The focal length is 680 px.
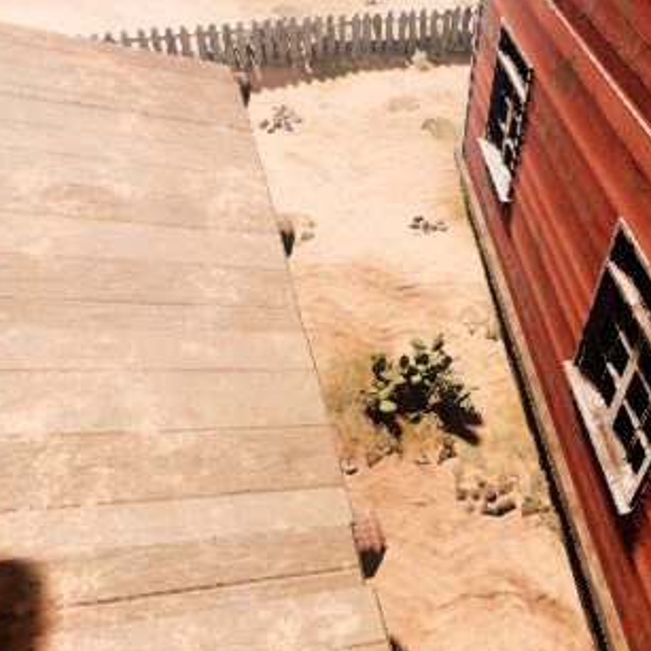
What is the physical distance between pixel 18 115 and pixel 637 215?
3.73 m

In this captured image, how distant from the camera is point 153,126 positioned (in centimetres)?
435

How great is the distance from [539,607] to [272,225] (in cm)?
426

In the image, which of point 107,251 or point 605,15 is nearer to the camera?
point 107,251

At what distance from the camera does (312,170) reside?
37.5 ft

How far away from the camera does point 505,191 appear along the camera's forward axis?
7430 mm

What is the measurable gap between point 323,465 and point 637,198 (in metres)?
2.97

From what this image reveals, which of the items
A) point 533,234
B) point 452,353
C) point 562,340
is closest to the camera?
point 562,340

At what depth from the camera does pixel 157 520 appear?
2327 millimetres

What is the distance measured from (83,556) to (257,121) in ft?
37.3

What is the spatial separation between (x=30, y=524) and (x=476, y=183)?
7872 millimetres

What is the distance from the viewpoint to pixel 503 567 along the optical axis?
6066 millimetres

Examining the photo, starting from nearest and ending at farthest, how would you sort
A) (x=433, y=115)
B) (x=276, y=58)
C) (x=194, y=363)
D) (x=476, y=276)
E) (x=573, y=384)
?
(x=194, y=363) < (x=573, y=384) < (x=476, y=276) < (x=433, y=115) < (x=276, y=58)

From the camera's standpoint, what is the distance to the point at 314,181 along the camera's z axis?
11.2m

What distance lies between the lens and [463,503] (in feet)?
21.7

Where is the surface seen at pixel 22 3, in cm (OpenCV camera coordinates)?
(-613, -675, 1589)

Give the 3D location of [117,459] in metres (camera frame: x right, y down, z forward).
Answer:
(-0.68, 0.46, 2.48)

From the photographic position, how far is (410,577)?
6059 mm

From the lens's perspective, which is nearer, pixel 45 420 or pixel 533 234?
pixel 45 420

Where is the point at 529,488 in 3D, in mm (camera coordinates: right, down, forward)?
(2113, 1682, 6681)

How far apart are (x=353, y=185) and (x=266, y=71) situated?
411 centimetres

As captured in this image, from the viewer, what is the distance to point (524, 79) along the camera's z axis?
23.0 ft

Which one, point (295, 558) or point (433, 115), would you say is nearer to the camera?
point (295, 558)
